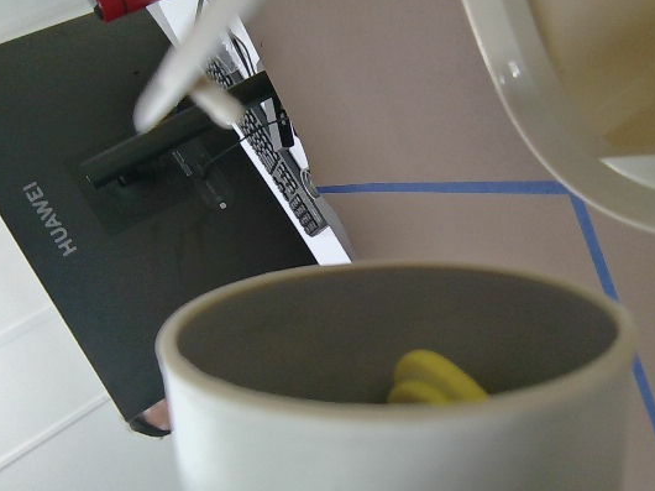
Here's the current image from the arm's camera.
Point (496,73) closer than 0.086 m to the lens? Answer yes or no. no
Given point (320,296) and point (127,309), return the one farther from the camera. point (127,309)
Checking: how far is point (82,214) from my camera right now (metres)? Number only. 0.754
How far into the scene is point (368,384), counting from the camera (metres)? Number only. 0.146
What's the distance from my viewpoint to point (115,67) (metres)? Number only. 0.820
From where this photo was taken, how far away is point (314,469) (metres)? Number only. 0.074
